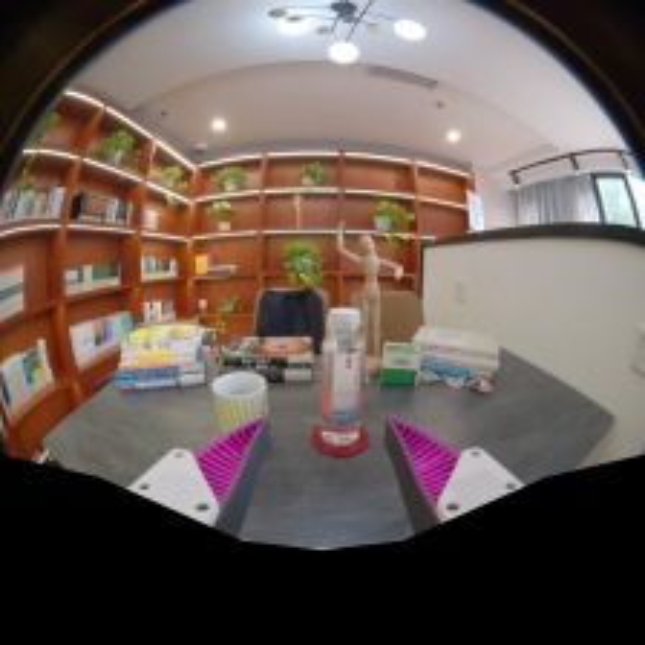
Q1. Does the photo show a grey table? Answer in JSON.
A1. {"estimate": true}

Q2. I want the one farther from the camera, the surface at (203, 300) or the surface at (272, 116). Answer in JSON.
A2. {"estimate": "surface at (203, 300)"}

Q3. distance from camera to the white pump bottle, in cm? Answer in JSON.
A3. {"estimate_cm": null}

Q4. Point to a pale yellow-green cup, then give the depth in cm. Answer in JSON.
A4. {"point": [240, 401], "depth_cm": 29}

